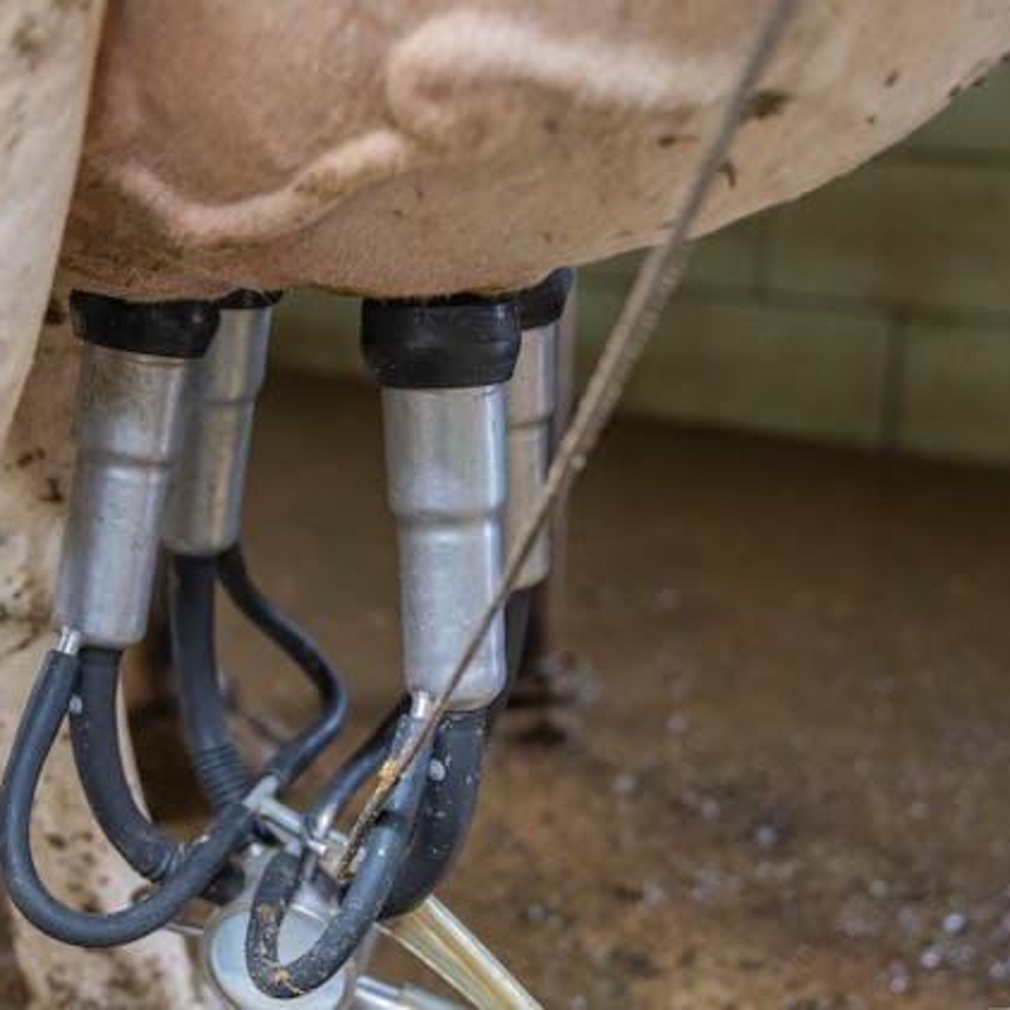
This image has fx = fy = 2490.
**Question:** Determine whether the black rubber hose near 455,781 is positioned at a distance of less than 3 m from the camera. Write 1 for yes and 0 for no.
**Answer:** 1

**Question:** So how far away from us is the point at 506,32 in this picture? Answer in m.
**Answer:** ~0.877 m

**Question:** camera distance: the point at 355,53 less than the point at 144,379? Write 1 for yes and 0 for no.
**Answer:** 1

